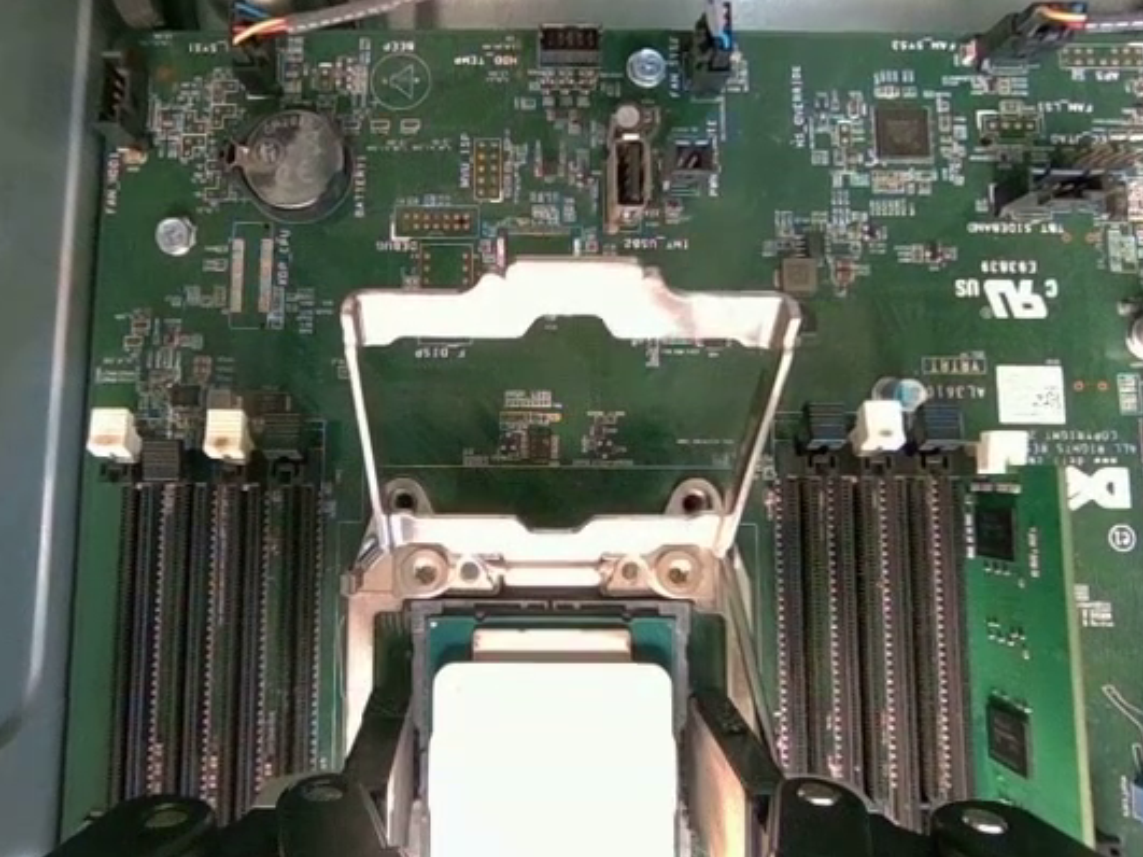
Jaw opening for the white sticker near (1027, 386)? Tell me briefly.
Close to 1.3 centimeters.
